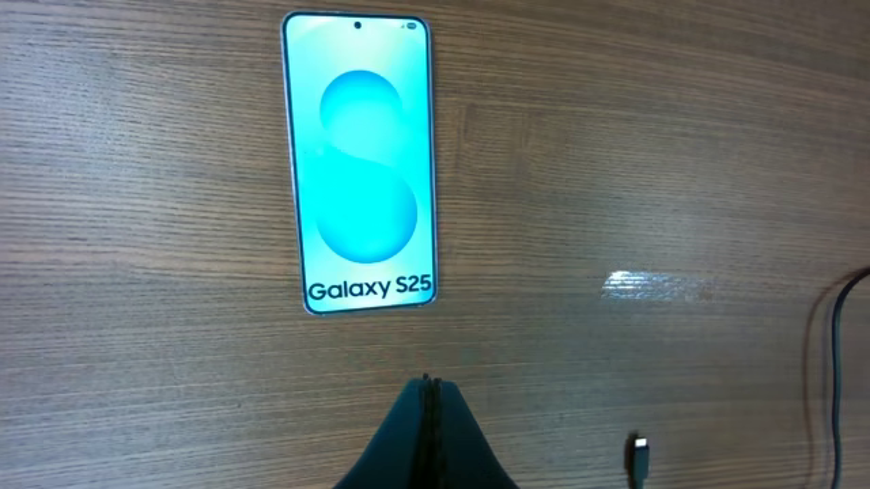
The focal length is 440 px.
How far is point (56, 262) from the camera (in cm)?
20.1
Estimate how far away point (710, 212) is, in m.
0.28
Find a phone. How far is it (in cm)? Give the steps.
Location: (358, 55)
Edge pixels: (291, 163), (433, 157)
Size in the image = sqrt((433 - 291)**2 + (163 - 157)**2) = 142 px
Real size ~ 7.1 cm
Distance = focal length * real size / size in the image = 440 * 7.1 / 142 = 22.0 cm
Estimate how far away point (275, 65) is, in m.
0.21
